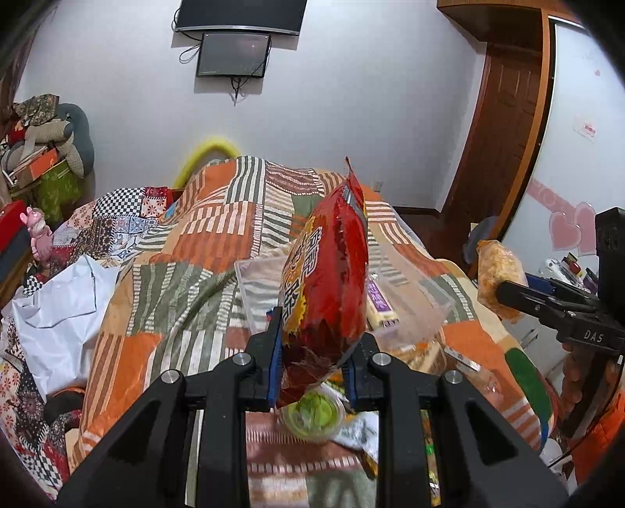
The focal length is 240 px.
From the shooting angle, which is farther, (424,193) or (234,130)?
(424,193)

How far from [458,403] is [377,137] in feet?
6.210

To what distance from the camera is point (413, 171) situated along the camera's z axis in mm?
1945

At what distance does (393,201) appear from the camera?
6.888ft

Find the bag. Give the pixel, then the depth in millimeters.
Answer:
(326, 274), 79 millimeters

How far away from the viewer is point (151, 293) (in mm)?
309

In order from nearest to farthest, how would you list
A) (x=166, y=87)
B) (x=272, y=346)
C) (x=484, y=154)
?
1. (x=272, y=346)
2. (x=166, y=87)
3. (x=484, y=154)

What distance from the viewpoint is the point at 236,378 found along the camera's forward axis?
0.066 metres

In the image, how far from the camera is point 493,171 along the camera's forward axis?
1.544 m

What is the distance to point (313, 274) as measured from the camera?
0.084 metres

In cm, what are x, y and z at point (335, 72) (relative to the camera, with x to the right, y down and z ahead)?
(14.6, -116.8, 124.1)

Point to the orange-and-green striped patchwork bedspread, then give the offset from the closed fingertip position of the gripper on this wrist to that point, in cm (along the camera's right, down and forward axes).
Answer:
(203, 250), offset (-22.0, -3.8, 31.8)

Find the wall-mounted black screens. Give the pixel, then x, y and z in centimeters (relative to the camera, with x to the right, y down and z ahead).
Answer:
[234, 55], at (-43.3, -108.8, 94.0)

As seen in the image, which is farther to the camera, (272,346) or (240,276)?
(240,276)

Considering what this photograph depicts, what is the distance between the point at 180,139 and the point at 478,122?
243.0 centimetres

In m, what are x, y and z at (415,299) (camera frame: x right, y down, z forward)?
(0.153, 0.070, 0.332)

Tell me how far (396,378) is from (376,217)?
69.2cm

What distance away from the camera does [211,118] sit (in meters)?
1.201

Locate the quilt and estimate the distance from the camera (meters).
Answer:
(219, 235), 0.489 meters

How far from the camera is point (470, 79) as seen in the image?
1.447m

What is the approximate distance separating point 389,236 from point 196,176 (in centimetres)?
65.9
